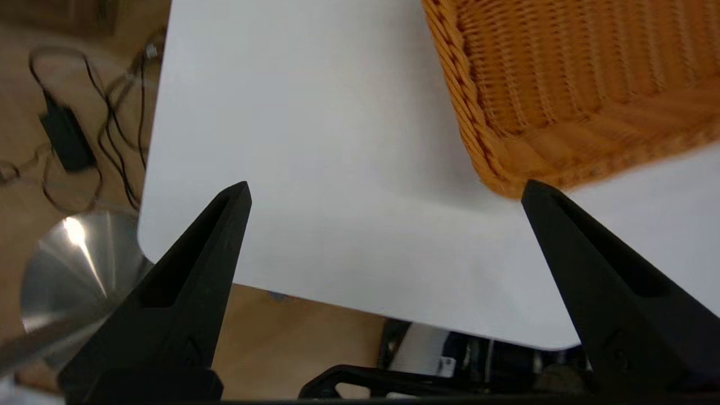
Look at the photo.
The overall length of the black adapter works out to 26.1 centimeters.
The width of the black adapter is 9.6 centimeters.
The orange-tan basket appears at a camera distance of 30.6 centimeters.
